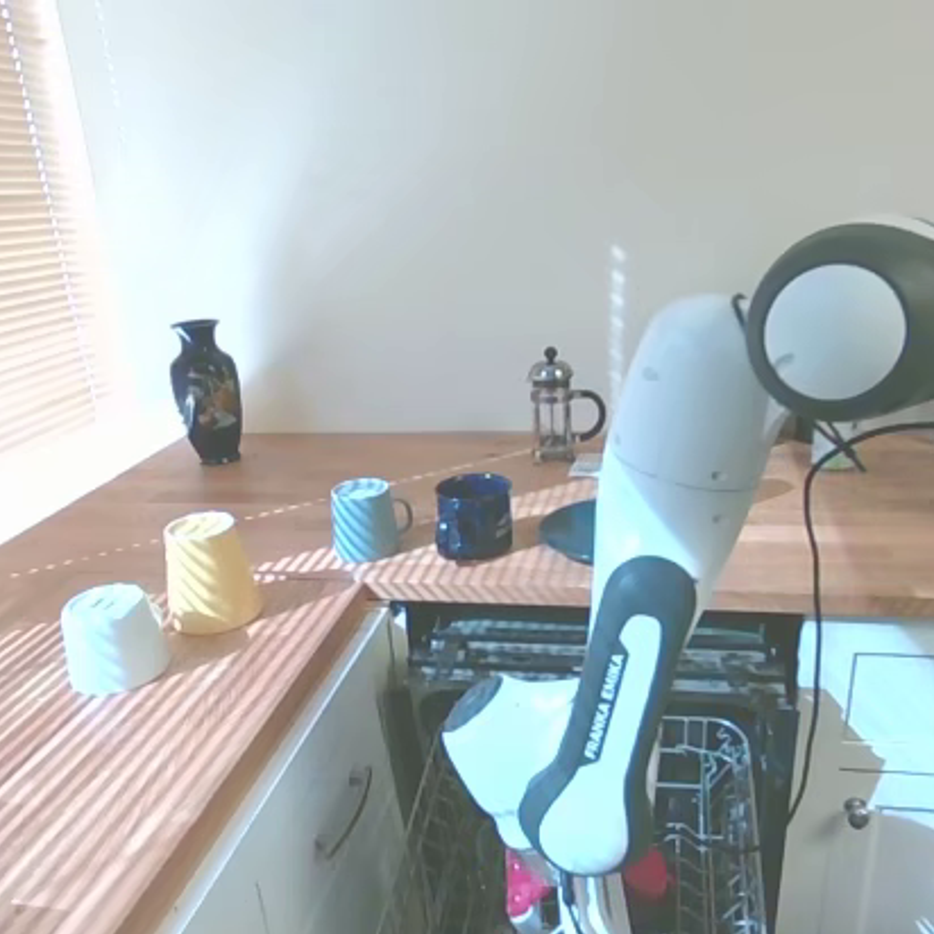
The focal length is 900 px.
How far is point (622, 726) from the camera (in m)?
0.622
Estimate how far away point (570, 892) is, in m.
0.744
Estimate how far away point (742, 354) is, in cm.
56.3
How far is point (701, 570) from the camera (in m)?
0.605
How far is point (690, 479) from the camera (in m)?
0.600
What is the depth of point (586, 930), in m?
0.729
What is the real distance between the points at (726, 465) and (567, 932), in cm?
40.6
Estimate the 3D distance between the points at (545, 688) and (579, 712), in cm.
12.9
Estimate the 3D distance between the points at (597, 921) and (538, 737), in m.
0.153
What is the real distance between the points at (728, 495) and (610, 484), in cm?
8.0
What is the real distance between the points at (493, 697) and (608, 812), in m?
0.152
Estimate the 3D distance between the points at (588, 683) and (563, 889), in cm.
22.8
